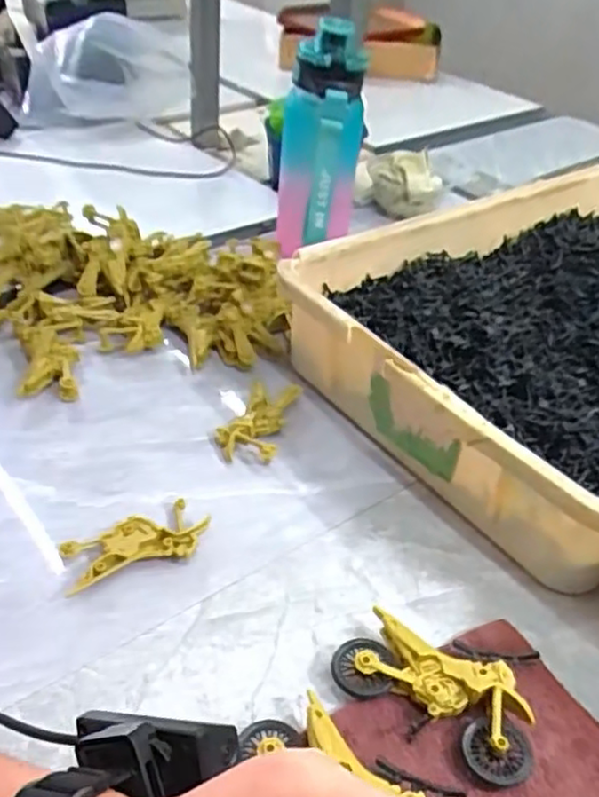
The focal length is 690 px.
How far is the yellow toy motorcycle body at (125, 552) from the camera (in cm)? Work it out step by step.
Opposite edges: (70, 592), (209, 519)
Actual size ≈ 10.7 cm
Apparent size = sqrt((209 - 70)^2 + (592 - 519)^2) = 157 px
Depth = focal length * actual size / apparent size = 690 * 10.7 / 157 = 47.0 cm
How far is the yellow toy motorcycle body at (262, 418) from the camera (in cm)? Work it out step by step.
Opposite edges: (261, 384), (228, 462)
Actual size ≈ 7.0 cm
Apparent size = sqrt((261 - 228)^2 + (462 - 384)^2) = 85 px
Depth = focal length * actual size / apparent size = 690 * 7.0 / 85 = 56.8 cm
